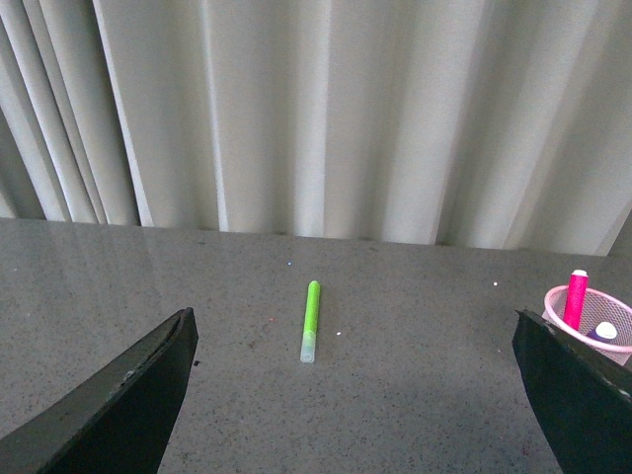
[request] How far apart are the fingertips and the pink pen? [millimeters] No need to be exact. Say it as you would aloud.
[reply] Three hundred eighty-nine millimetres
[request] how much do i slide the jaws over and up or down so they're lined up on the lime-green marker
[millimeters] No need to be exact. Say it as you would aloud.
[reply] Left by seventeen millimetres, then down by two hundred sixty millimetres
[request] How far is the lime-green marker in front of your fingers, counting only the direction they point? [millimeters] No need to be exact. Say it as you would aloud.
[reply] Two hundred fifty-three millimetres
